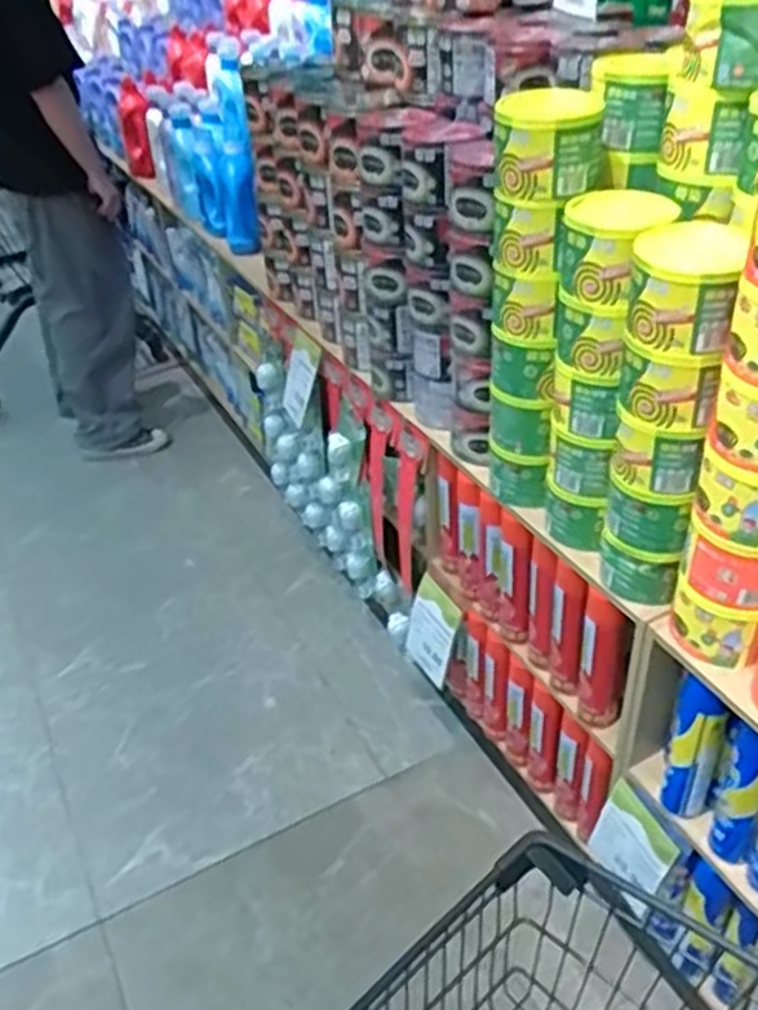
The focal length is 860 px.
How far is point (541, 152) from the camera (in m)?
1.09
